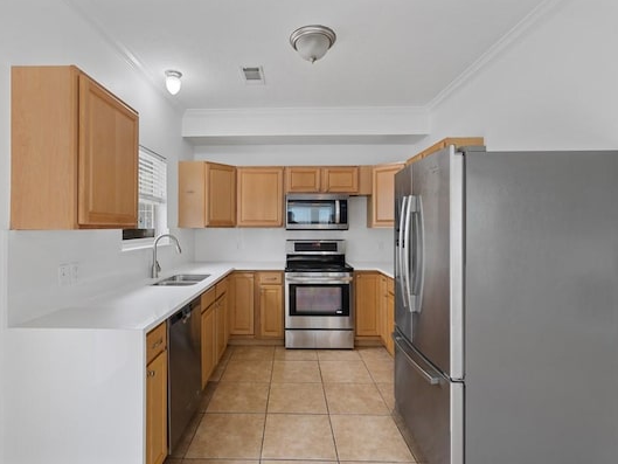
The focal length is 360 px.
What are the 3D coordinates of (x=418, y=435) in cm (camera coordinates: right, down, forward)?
(63, 117, 216)

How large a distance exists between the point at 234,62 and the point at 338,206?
2190mm

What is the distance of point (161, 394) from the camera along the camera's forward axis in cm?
185

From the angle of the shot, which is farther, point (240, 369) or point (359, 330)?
point (359, 330)

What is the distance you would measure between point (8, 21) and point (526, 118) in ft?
9.67

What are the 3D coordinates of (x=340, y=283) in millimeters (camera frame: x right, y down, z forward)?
(342, 574, 4113)

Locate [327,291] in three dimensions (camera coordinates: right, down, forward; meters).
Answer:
(0.20, 0.67, 4.12)

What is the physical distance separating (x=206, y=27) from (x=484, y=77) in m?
2.18

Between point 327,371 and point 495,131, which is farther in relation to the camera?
point 327,371

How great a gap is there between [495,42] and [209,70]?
2184 mm

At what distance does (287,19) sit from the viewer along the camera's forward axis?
7.37 ft

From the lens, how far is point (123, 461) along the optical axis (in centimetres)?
159

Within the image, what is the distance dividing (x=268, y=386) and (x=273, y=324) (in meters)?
1.09

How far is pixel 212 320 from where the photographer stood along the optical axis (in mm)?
3037

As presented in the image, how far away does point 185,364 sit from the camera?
222cm

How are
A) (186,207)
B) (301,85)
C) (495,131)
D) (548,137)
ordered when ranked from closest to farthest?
(548,137) → (495,131) → (301,85) → (186,207)

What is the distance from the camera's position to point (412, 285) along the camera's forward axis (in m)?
2.18

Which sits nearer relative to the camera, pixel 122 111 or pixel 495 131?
pixel 122 111

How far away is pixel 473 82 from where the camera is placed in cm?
318

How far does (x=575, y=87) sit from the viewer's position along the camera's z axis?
208cm

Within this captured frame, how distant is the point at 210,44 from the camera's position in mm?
2565

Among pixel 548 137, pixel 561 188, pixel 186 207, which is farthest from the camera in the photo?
pixel 186 207

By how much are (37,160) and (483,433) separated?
242cm
